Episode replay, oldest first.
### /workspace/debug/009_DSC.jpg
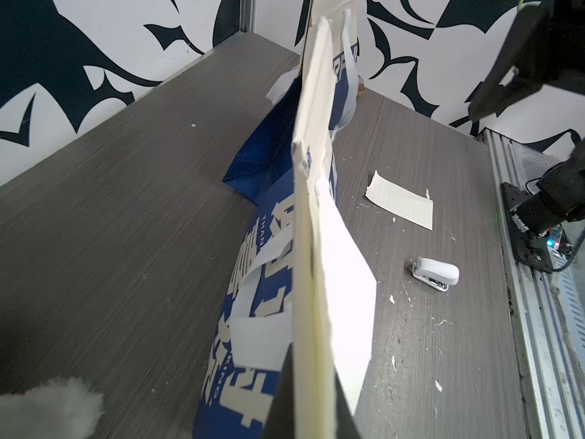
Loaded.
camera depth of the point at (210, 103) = 0.506 meters
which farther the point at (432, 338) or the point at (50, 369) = The point at (432, 338)
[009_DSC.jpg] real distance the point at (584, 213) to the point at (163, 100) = 0.746 meters
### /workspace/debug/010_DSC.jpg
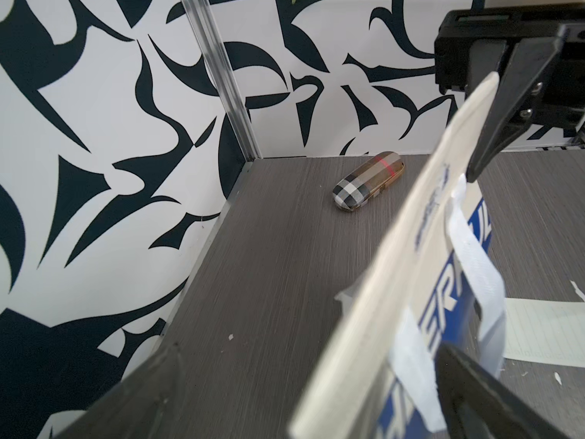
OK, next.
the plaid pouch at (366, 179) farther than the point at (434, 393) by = 0.352 meters
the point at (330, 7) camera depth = 0.445 meters
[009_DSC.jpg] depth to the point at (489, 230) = 0.484 meters
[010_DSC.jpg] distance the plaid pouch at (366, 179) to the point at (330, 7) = 0.293 meters
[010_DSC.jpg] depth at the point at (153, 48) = 0.399 meters
